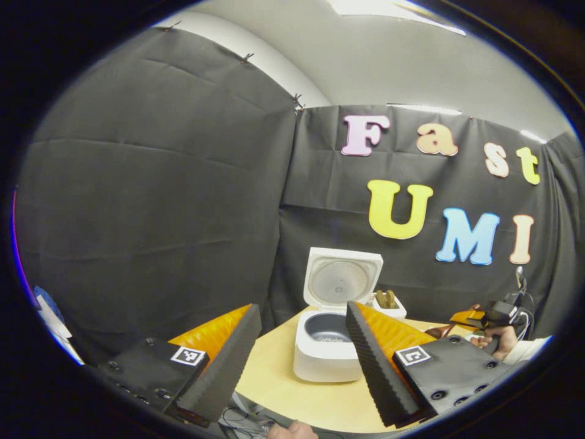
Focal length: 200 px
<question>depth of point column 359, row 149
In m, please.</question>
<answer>1.101</answer>
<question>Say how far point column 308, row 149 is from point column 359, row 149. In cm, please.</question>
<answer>35.6</answer>
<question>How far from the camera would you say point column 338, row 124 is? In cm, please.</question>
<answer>118.8</answer>
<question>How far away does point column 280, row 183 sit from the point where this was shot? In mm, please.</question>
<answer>1251</answer>
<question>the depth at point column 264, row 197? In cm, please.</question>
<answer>113.9</answer>
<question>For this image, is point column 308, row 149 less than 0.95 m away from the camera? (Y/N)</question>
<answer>N</answer>
